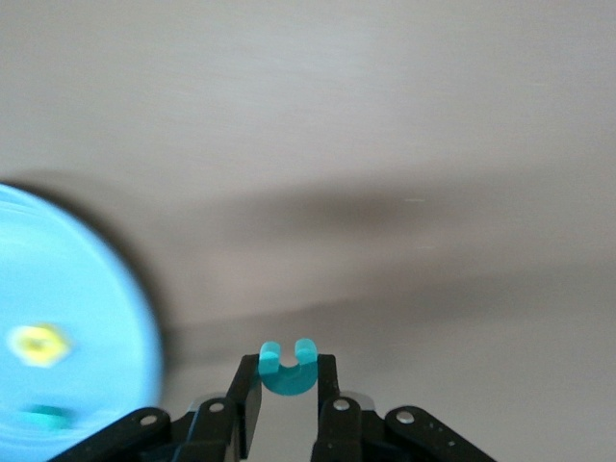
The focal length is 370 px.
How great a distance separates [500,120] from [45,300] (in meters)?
0.284

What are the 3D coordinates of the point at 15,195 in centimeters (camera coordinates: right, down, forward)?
(-16.0, -2.1, 20.1)

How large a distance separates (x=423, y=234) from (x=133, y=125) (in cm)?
17.4

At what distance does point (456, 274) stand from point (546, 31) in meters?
0.135

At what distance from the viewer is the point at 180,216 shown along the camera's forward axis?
21.6 centimetres

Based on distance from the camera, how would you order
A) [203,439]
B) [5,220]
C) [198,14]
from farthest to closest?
[5,220] > [198,14] > [203,439]

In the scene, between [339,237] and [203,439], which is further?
[339,237]

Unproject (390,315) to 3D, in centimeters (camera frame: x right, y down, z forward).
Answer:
(4.8, 4.9, 22.6)

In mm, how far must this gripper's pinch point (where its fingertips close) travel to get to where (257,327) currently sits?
70

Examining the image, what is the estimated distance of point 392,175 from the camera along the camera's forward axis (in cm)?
20.7

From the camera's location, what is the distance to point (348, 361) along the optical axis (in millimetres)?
234

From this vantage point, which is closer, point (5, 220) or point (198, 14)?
point (198, 14)

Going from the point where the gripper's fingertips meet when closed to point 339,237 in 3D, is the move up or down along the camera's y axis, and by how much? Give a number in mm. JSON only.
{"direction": "up", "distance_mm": 61}

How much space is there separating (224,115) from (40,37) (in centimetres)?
10.5

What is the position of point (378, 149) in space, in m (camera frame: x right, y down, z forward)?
(0.037, -0.047, 0.204)

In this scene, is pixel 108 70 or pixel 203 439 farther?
pixel 108 70

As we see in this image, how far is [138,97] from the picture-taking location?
0.202 metres

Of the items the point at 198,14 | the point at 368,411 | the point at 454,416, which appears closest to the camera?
the point at 368,411

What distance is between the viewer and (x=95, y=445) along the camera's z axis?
9.7 centimetres

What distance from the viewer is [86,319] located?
22.6 centimetres

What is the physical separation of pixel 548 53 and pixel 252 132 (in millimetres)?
159

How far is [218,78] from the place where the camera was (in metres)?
0.199

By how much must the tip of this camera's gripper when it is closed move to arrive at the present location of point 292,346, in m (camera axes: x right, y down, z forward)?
(-0.001, 0.008, 0.069)

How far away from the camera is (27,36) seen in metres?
0.197

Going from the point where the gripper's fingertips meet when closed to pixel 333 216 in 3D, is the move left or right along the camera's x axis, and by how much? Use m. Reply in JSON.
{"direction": "right", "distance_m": 0.023}

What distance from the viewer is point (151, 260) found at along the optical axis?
22.3 cm

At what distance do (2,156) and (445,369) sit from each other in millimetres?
292
